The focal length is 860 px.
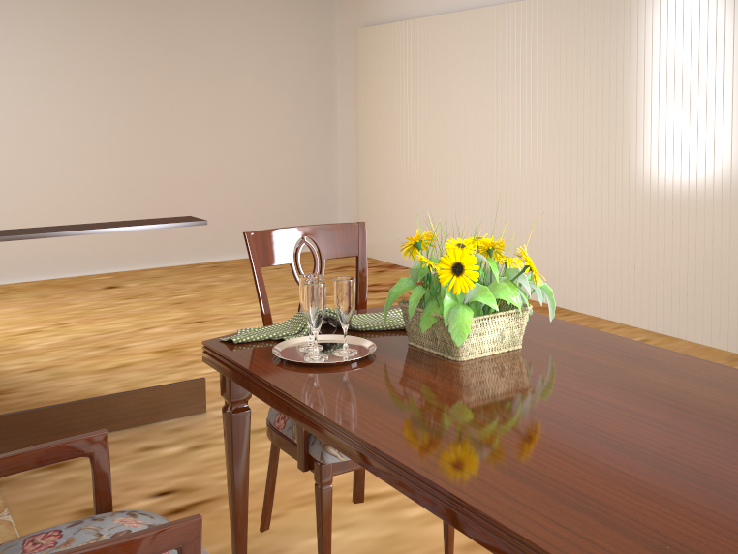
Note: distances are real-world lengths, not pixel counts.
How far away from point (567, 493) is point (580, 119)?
429 cm

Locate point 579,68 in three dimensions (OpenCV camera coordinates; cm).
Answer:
(127, -125, 501)

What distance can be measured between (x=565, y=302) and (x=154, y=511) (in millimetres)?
3259

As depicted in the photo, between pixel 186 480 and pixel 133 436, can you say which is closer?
pixel 186 480

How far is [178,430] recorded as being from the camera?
136 inches

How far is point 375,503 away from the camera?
9.23 ft

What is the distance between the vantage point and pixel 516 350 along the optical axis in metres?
1.70

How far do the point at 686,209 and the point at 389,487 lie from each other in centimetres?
249

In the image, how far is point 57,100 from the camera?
21.0 feet

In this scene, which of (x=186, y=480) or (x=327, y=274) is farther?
(x=327, y=274)

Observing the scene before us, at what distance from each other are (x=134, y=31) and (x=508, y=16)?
118 inches

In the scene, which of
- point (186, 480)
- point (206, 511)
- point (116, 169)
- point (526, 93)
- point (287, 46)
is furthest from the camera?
point (287, 46)

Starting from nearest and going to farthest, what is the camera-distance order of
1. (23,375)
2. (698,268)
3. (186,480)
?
(186,480) → (23,375) → (698,268)

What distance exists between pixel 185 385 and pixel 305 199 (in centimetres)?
422

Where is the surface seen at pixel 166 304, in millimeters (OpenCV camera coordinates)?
(-1316, 172, 5658)

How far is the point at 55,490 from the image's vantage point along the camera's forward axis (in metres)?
2.95

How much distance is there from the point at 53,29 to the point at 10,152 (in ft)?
3.19

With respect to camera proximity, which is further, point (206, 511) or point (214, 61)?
point (214, 61)

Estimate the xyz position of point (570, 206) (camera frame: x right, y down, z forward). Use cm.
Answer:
(124, -43, 523)

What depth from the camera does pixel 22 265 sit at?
650 cm

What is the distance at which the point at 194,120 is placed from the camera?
22.9 ft

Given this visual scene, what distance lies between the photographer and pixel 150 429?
137 inches

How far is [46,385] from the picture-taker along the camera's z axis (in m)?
4.04
